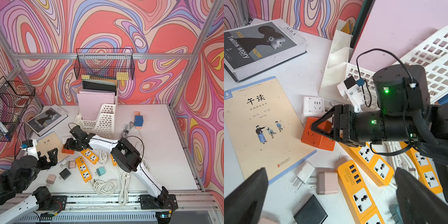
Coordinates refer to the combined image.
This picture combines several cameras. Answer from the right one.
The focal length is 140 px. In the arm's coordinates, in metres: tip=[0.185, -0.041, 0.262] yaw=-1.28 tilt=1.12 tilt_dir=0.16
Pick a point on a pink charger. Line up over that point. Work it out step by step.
Pink charger: at (327, 183)
Going straight down, the gripper lands at: (298, 197)
Error right in the image ≈ 0.058 m
Error up in the image ≈ 0.024 m
Image right, in the arm's axes = (cos(yaw), sin(yaw)) = (cos(-1.28), sin(-1.28)) = (0.287, -0.958)
Image up, in the arm's axes = (-sin(yaw), cos(yaw)) = (0.958, 0.287)
Move = error right · image right + error up · image up = 0.058 · (0.287, -0.958) + 0.024 · (0.958, 0.287) = (0.040, -0.049) m
New position = tip + move = (0.185, -0.041) + (0.040, -0.049) = (0.225, -0.090) m
Length of the move = √(0.040² + (-0.049)²) = 0.063 m
Lined up to begin with (within 0.02 m)? 0.063 ≥ 0.02, so no
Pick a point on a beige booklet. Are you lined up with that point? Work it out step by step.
Beige booklet: at (260, 126)
Going straight down, the gripper lands at: (298, 197)
Error right in the image ≈ -0.114 m
Error up in the image ≈ 0.141 m
Image right, in the arm's axes = (cos(yaw), sin(yaw)) = (cos(-1.28), sin(-1.28)) = (0.287, -0.958)
Image up, in the arm's axes = (-sin(yaw), cos(yaw)) = (0.958, 0.287)
Move = error right · image right + error up · image up = -0.114 · (0.287, -0.958) + 0.141 · (0.958, 0.287) = (0.102, 0.150) m
New position = tip + move = (0.185, -0.041) + (0.102, 0.150) = (0.287, 0.109) m
Length of the move = √(0.102² + 0.150²) = 0.181 m
Lined up (within 0.02 m)? 0.181 ≥ 0.02, so no
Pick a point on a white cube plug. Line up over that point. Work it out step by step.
White cube plug: at (314, 107)
Going straight down, the gripper lands at: (298, 197)
Error right in the image ≈ 0.011 m
Error up in the image ≈ 0.181 m
Image right, in the arm's axes = (cos(yaw), sin(yaw)) = (cos(-1.28), sin(-1.28)) = (0.287, -0.958)
Image up, in the arm's axes = (-sin(yaw), cos(yaw)) = (0.958, 0.287)
Move = error right · image right + error up · image up = 0.011 · (0.287, -0.958) + 0.181 · (0.958, 0.287) = (0.177, 0.041) m
New position = tip + move = (0.185, -0.041) + (0.177, 0.041) = (0.362, 0.000) m
Length of the move = √(0.177² + 0.041²) = 0.182 m
Lined up to begin with (within 0.02 m)? 0.182 ≥ 0.02, so no
